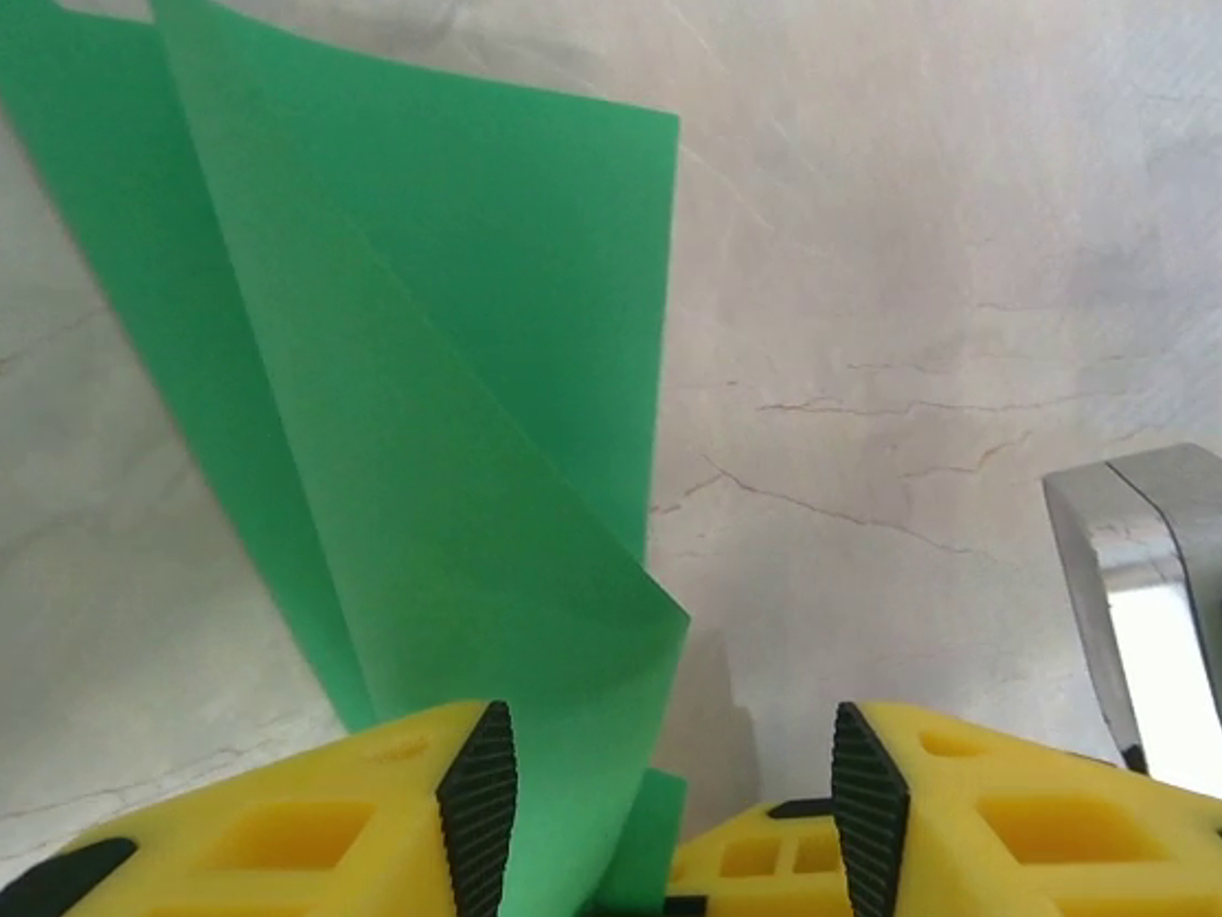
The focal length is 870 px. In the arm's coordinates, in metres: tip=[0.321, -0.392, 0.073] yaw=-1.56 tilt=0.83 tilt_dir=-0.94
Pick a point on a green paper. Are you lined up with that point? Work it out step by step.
Green paper: at (641, 861)
Spot straight below the gripper: (454, 650)
Offset right in the picture ≈ 0.031 m
Offset up in the picture ≈ -0.040 m
Picture right, in the arm's axes = (cos(yaw), sin(yaw)) = (cos(-1.56), sin(-1.56)) = (0.011, -1.000)
Picture up, in the arm's axes = (-sin(yaw), cos(yaw)) = (1.000, 0.011)
Move = offset right × picture right + offset up × picture up = 0.031 × (0.011, -1.000) + (-0.040) × (1.000, 0.011) = (-0.040, -0.031) m
Target = tip + move = (0.321, -0.392) + (-0.040, -0.031) = (0.281, -0.423) m
Distance to move = √((-0.040)² + (-0.031)²) = 0.051 m
Lined up (within 0.02 m)? 0.051 ≥ 0.02, so no
